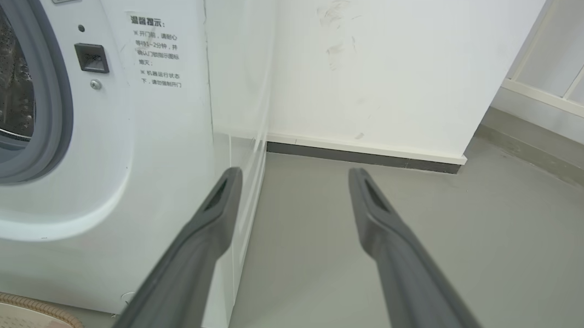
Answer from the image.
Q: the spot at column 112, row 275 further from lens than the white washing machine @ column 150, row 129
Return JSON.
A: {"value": true}
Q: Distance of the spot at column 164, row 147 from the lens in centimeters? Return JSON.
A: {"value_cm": 23.8}
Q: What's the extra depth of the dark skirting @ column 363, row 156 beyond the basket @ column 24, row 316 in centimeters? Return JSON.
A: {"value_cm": 56.9}
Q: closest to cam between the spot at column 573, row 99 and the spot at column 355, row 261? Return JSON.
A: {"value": "spot at column 355, row 261"}
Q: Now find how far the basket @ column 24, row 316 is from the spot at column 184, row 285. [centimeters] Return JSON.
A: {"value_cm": 51.9}
